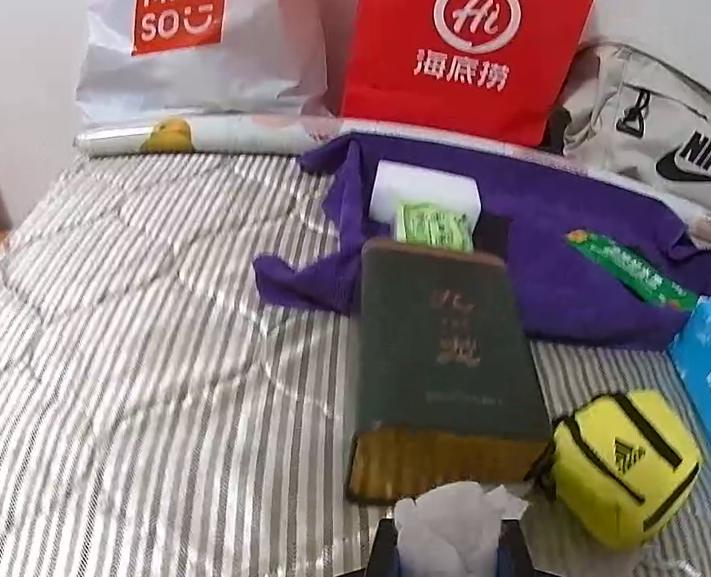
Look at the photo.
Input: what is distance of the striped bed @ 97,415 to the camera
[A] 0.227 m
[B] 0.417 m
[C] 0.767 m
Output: A
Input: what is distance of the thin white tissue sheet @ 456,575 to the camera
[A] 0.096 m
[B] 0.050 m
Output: A
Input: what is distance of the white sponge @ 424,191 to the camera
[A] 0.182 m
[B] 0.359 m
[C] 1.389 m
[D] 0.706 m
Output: B
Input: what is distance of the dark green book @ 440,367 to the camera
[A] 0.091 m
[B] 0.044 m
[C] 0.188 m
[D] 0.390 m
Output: C
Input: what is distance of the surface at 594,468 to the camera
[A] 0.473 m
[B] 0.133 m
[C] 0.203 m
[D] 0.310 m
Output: C
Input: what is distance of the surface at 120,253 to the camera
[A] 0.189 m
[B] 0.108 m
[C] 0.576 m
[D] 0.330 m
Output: D
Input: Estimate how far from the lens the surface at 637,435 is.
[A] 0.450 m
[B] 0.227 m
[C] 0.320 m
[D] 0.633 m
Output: B
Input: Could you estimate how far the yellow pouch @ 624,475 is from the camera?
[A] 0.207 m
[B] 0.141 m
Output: A
